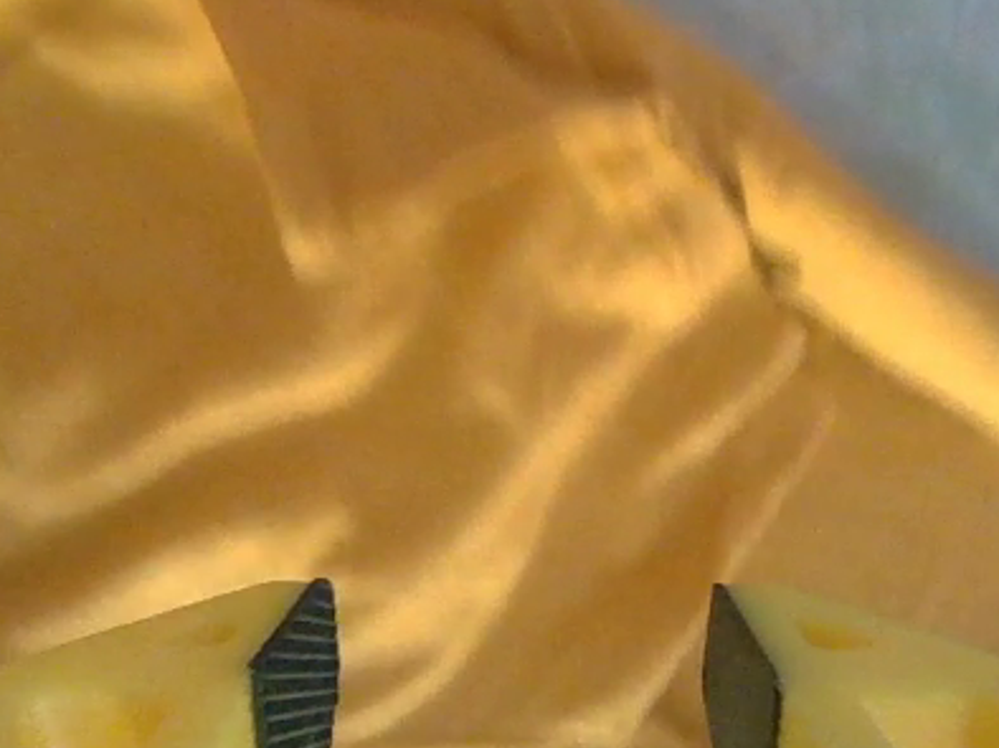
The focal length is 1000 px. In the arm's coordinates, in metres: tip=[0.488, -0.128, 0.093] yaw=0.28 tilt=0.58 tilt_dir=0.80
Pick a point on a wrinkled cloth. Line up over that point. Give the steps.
Wrinkled cloth: at (199, 219)
Going straight down, the gripper lands at: (288, 347)
Error right in the image: about -0.014 m
Error up in the image: about 0.022 m
Image right, in the arm's axes = (cos(yaw), sin(yaw)) = (cos(0.28), sin(0.28)) = (0.961, 0.276)
Image up, in the arm's axes = (-sin(yaw), cos(yaw)) = (-0.276, 0.961)
Move = error right * image right + error up * image up = -0.014 * (0.961, 0.276) + 0.022 * (-0.276, 0.961) = (-0.020, 0.017) m
Goal = tip + move = (0.488, -0.128) + (-0.020, 0.017) = (0.468, -0.111) m
Length of the move = sqrt((-0.020)^2 + 0.017^2) = 0.026 m
Already lined up (within 0.02 m)? 0.026 >= 0.02, so no
